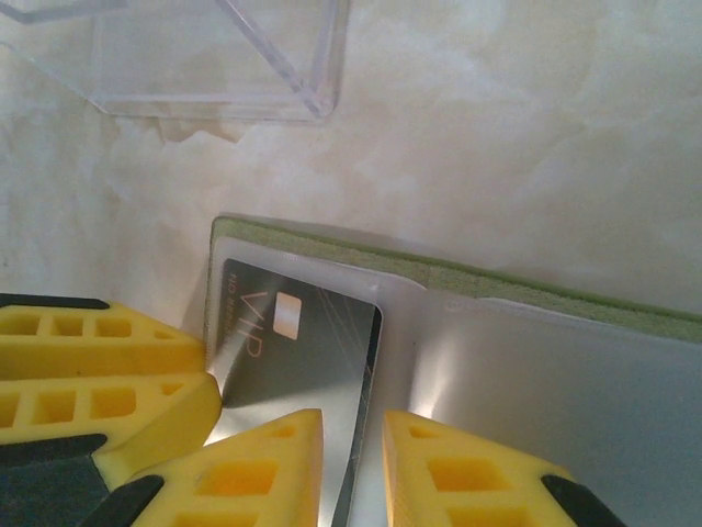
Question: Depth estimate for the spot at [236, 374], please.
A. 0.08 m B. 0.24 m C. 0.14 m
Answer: C. 0.14 m

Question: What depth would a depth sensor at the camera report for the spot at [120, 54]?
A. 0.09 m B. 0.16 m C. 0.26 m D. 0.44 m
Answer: B. 0.16 m

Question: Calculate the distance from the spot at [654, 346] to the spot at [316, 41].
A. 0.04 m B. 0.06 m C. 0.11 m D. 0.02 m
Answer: C. 0.11 m

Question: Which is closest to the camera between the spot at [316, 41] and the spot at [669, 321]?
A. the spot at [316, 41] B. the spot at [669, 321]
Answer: B. the spot at [669, 321]

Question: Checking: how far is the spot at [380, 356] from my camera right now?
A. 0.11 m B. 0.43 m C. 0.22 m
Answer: A. 0.11 m

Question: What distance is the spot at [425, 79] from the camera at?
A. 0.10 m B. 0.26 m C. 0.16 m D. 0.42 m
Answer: A. 0.10 m

